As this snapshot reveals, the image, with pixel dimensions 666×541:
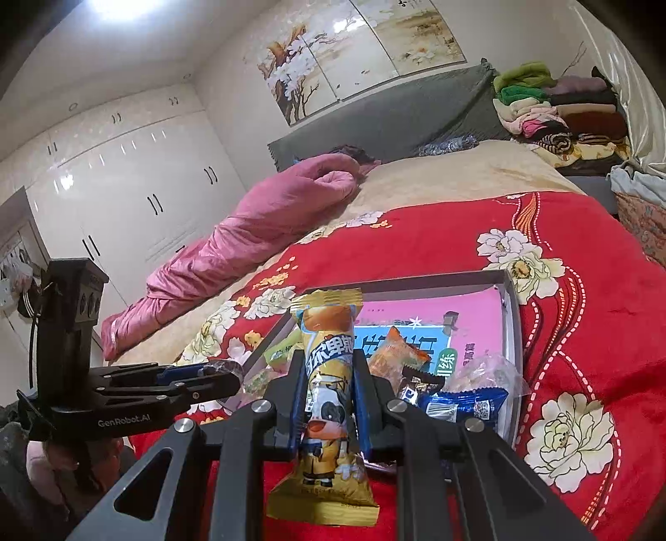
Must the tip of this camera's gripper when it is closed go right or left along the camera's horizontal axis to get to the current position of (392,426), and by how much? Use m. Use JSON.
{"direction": "right", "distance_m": 0.019}

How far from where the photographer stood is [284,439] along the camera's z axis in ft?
0.229

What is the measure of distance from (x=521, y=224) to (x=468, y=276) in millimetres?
227

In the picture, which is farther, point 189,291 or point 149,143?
point 149,143

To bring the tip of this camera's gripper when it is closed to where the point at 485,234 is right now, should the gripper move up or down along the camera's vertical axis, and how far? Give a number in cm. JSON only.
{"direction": "up", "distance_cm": 13.3}

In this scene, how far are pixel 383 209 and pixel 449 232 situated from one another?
356mm

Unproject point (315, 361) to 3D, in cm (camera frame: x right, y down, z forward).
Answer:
(-0.6, 2.9, 10.4)

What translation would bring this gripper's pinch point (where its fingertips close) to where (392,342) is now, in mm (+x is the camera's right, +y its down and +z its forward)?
(57, 12, 103)

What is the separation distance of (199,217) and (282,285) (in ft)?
7.887

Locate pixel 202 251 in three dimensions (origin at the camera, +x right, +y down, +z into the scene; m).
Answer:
(-0.466, -0.145, 0.842)

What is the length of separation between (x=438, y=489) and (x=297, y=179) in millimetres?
928

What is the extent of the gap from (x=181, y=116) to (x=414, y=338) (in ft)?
11.095

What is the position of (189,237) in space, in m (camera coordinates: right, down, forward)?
(-1.437, -0.551, 2.296)

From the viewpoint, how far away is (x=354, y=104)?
174.5 centimetres

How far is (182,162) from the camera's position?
219.9 centimetres

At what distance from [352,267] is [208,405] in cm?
34.5

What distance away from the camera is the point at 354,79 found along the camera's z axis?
5.477 ft

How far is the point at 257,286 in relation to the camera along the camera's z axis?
0.574 meters

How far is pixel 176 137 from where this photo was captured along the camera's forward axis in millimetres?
2105

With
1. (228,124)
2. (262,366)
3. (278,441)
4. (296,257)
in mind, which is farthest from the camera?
(228,124)

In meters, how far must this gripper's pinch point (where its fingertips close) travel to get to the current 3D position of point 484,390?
0.102

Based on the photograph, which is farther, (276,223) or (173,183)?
(173,183)

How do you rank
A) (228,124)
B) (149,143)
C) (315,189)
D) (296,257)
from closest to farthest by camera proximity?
(296,257) < (315,189) < (149,143) < (228,124)

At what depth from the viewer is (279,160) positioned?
7.620 ft

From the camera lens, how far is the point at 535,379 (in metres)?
0.149

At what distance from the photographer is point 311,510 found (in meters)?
0.063

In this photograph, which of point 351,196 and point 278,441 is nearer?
point 278,441
